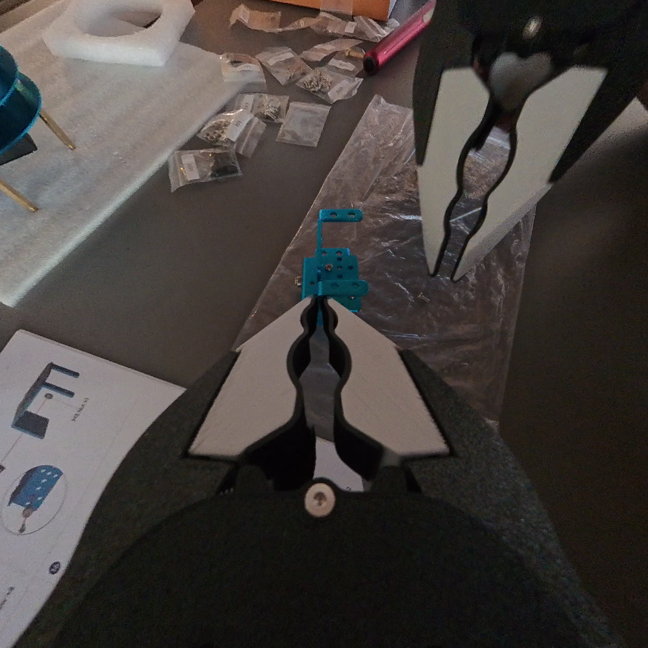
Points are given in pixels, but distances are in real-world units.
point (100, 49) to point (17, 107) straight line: 6.2 in
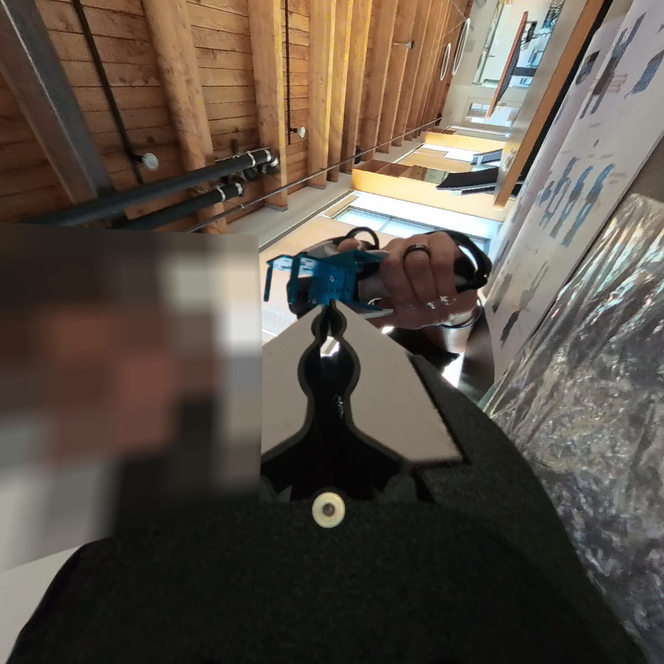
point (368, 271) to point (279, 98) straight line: 153.6 in
